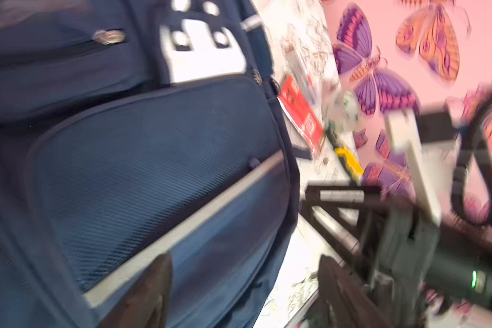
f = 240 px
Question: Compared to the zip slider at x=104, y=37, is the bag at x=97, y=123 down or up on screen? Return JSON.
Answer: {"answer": "down"}

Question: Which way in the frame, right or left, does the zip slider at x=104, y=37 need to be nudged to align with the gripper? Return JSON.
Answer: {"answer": "right"}

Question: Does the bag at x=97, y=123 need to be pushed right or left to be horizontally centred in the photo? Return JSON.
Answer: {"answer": "right"}

